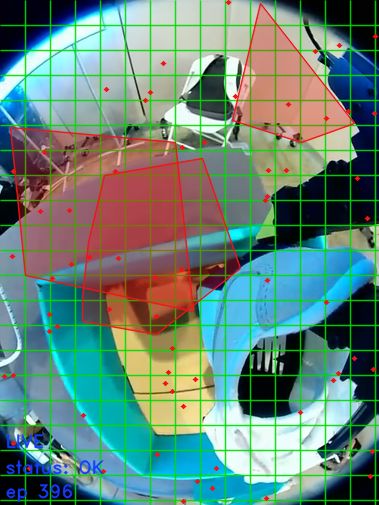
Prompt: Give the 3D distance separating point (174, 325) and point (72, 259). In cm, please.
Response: 23.1

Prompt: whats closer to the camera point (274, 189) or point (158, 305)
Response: point (158, 305)

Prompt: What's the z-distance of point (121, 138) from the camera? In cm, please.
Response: 121.5

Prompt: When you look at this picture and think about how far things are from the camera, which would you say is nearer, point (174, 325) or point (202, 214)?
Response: point (174, 325)

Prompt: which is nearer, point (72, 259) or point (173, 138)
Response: point (72, 259)

